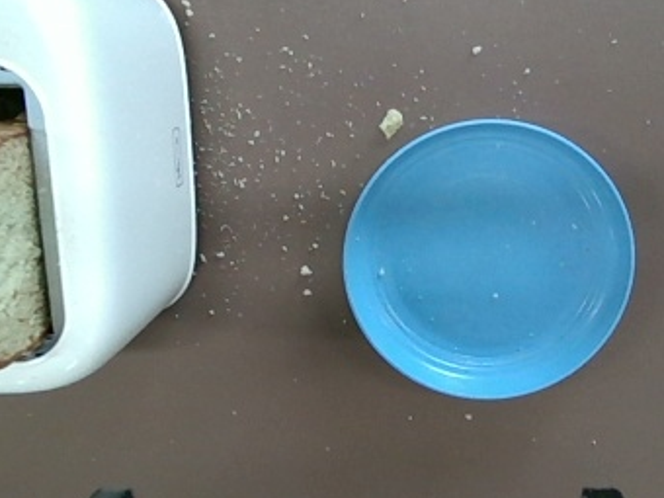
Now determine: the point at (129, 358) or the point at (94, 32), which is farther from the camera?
The point at (129, 358) is farther.

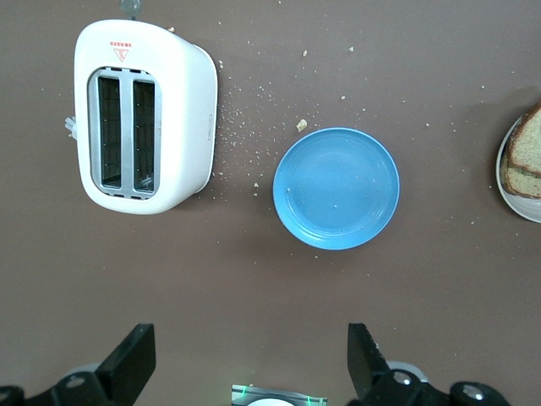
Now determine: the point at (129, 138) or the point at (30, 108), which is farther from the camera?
The point at (30, 108) is farther.

